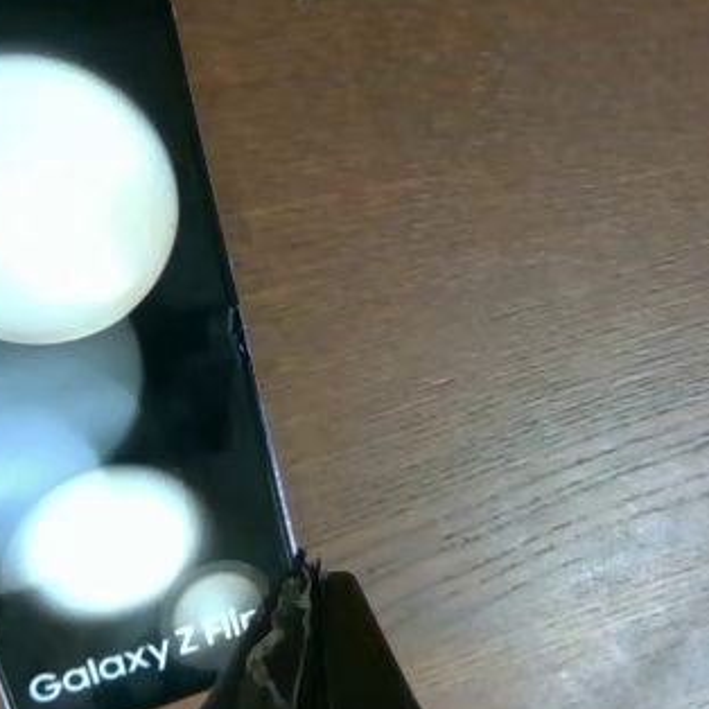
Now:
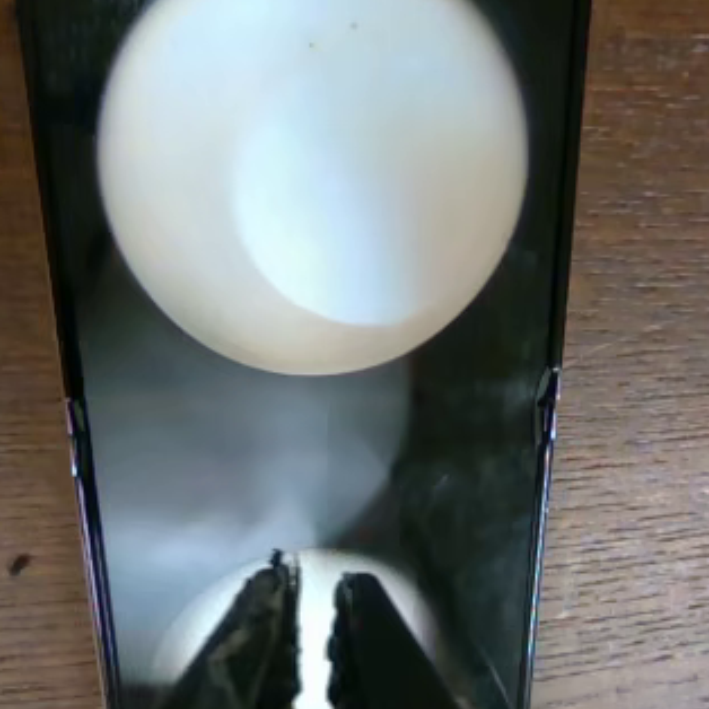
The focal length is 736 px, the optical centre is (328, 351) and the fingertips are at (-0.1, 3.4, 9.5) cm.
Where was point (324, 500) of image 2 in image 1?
[98, 430]
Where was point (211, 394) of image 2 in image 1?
out of view
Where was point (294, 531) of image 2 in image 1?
[82, 457]
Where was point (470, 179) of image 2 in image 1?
[139, 192]
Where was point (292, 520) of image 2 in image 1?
[78, 449]
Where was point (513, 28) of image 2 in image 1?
[142, 91]
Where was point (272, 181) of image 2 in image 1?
[4, 218]
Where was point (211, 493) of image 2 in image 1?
[14, 439]
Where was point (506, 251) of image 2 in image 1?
[177, 234]
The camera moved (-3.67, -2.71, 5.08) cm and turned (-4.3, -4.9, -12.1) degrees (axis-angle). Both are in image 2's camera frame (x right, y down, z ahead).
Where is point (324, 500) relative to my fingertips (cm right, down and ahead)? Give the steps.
Same point in image 1: (98, 430)
Lens distortion: small
With the camera's turn undone = (98, 430) rotated by (4.3, 4.9, 12.1) degrees = (160, 332)
Disparity in y = 332 - 500 = -168 px
Pixels from centre = 332 - 351 = -19 px
Depth = (focal length × move down - pixels from centre × move ahead) / disparity = (736 × (-2.71) - (-19) × 5.08) / (-168) = (-1994.56 - (-96.52)) / (-168) = -1898.04 / (-168) = 11.3 cm
Right of the camera = (x - centre x) × depth / focal length = (324 - 328) × 11.3 / 736 = -0.1 cm
Down from the camera = (y - centre y) × depth / focal length = (500 - 351) × 11.3 / 736 = 2.3 cm
From the fingertips = (right, down, depth) - fingertips = (-0.1, 2.3, 11.3) - (-0.1, 3.4, 9.5) = (0.0, -1.1, 1.8) cm
Would closing now pinch that exact spot? no
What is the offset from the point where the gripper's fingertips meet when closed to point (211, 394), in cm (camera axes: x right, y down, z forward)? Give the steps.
Same point in image 1: out of view, so can't triangulate
Depth by eye ≈ 10.4 cm
Right of the camera = (x - centre x) × depth / focal length = (211 - 328) × 10.4 / 736 = -1.7 cm
Down from the camera = (y - centre y) × depth / focal length = (394 - 351) × 10.4 / 736 = 0.6 cm
From the fingertips = (right, down, depth) - fingertips = (-1.7, 0.6, 10.4) - (-0.1, 3.4, 9.5) = (-1.6, -2.8, 0.9) cm
Would closing now pinch that exact spot? no
